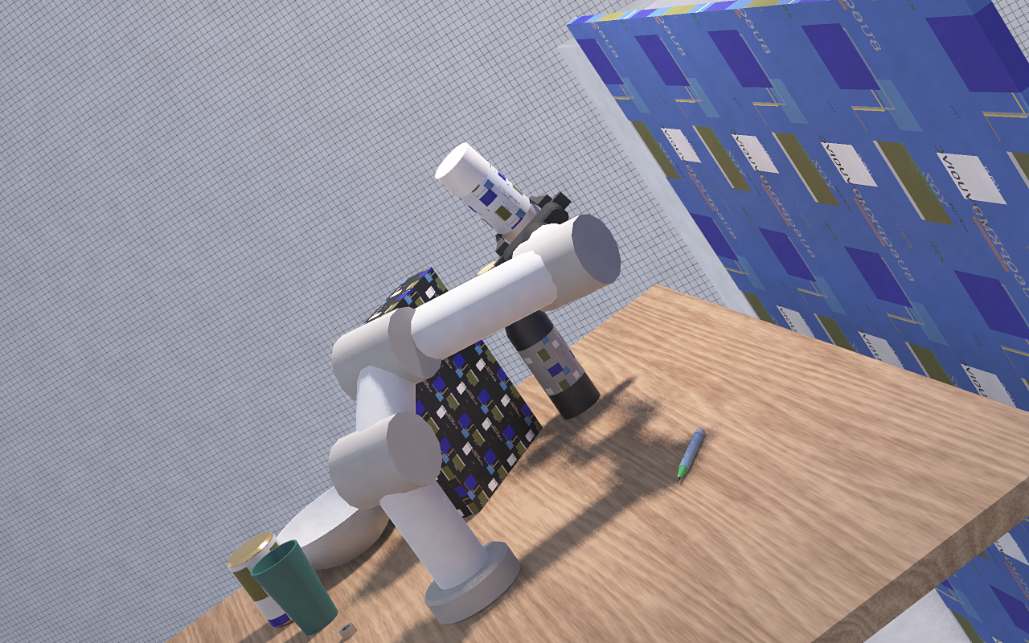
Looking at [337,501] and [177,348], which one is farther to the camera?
[177,348]

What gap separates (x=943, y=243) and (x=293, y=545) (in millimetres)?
946

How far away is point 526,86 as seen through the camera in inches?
196.67

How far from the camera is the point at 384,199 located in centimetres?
527.4

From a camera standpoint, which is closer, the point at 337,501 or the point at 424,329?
the point at 424,329

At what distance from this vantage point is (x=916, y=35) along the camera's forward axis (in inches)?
74.69

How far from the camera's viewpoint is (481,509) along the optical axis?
2.678 metres

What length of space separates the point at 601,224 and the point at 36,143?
3.414 meters

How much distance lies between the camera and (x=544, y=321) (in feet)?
9.065

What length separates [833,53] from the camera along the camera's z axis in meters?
2.123

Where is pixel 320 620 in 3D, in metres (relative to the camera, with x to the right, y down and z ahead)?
(-0.247, 0.380, 2.639)

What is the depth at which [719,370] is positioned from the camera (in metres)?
2.594

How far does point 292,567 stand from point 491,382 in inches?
14.77

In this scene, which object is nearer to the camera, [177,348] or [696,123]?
[696,123]

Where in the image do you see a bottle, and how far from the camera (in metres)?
(551, 362), 2.764 metres

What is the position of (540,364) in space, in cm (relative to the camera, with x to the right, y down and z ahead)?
(3.5, 5.7, 276.6)

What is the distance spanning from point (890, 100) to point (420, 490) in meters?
0.691

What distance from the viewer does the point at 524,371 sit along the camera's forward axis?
5.374 meters
